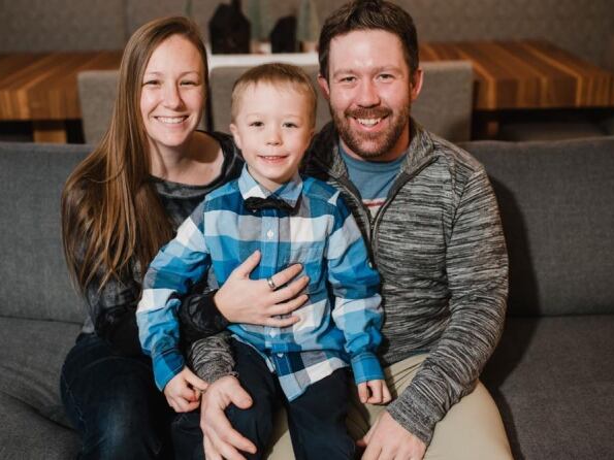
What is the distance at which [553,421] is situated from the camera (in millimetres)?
1460

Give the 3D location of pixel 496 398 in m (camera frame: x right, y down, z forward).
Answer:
(0.40, 0.36, 1.54)

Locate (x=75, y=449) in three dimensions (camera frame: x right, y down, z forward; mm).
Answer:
(-462, 438, 1405)

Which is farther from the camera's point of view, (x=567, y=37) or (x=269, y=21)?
(x=567, y=37)

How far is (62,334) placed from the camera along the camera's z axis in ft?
5.76

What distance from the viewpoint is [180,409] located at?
1.31 metres

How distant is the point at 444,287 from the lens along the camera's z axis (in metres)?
1.52

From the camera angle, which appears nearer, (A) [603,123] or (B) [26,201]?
(B) [26,201]

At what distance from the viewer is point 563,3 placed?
4.04m

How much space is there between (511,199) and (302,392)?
78 centimetres

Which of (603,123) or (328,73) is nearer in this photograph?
(328,73)

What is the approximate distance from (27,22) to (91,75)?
6.32ft

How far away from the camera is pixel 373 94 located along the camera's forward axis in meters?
1.45

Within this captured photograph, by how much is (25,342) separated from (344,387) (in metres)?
0.84

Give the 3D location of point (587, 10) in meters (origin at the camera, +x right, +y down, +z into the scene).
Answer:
(1.55, -1.21, 4.04)

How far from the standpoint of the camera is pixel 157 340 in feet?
4.35

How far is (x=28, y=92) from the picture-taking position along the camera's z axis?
8.94ft

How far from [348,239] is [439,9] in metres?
3.04

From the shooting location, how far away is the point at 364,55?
4.73 ft

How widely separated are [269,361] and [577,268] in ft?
2.80

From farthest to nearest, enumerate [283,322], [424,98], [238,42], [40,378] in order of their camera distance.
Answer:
1. [238,42]
2. [424,98]
3. [40,378]
4. [283,322]

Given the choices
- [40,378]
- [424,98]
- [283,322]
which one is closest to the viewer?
[283,322]

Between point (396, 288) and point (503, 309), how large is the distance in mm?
214
